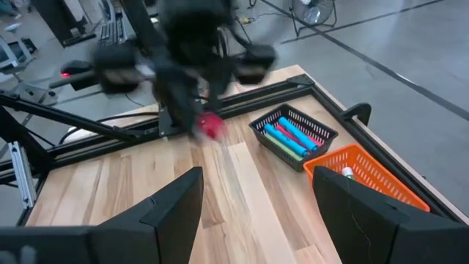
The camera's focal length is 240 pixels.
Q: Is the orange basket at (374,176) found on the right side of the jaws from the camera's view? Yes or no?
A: yes
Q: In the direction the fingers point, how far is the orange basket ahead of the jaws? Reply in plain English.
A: The orange basket: 25.7 centimeters.
